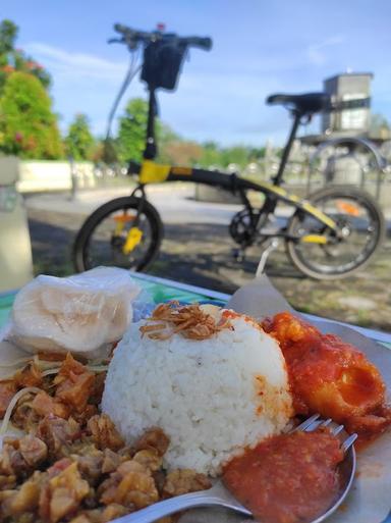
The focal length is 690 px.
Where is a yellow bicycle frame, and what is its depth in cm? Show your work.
Pixel: (172, 172)
Endpoints: (142, 164), (335, 223)
Span in pixels = √((335 − 142)² + (223 − 164)²) = 202 px
Physical span ≈ 81.6 cm
Distance = focal length × physical span / span in pixels = 690 × 81.6 / 202 = 278.7 cm
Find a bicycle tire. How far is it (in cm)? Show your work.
Pixel: (361, 260)
Endpoints: (296, 267), (374, 199)
Span in pixels = √((374 − 296)² + (267 − 199)²) = 103 px
Physical span ≈ 44.1 cm
Distance = focal length × physical span / span in pixels = 690 × 44.1 / 103 = 295.4 cm
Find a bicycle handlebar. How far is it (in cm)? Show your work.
Pixel: (158, 37)
Endpoints: (110, 39), (211, 43)
Span in pixels = √((211 − 110)² + (43 − 39)²) = 101 px
Physical span ≈ 40.6 cm
Distance = focal length × physical span / span in pixels = 690 × 40.6 / 101 = 277.4 cm
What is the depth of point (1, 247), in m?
2.535
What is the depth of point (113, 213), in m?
2.797
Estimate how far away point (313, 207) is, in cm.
295.6
